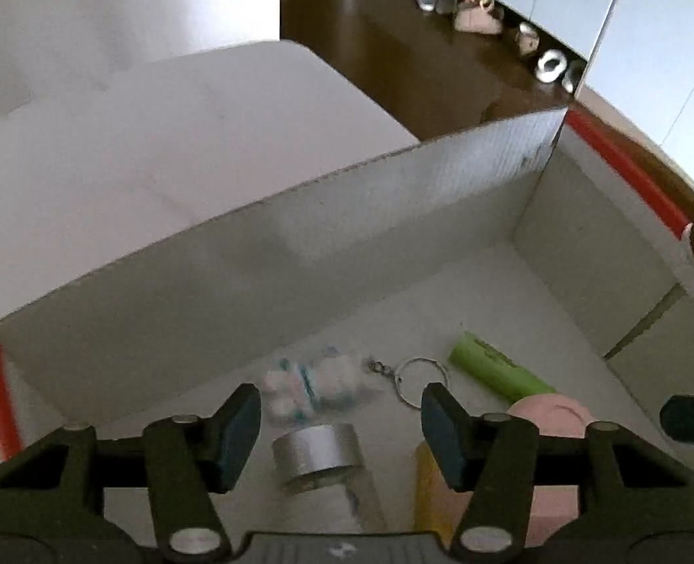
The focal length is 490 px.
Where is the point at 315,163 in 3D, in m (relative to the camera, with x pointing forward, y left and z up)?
(0.338, 0.022, 0.083)

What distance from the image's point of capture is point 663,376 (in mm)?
221

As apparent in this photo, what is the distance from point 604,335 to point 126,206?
0.307 metres

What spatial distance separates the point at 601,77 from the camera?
1.588 meters

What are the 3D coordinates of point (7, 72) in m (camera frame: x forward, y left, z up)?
(0.779, 0.710, 0.432)

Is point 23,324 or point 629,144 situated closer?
point 23,324

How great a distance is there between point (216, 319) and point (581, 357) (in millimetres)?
201

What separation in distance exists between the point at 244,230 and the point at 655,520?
161mm

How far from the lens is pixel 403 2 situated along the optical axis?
6.841 feet

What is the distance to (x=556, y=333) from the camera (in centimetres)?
26.8

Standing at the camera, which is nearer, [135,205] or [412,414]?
[412,414]

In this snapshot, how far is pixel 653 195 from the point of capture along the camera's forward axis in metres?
0.189

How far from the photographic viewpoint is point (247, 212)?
0.177 meters

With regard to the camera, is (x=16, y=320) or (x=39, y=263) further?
(x=39, y=263)

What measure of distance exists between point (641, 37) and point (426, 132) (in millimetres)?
885

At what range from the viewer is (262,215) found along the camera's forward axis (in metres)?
0.182

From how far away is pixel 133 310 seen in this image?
0.175 m

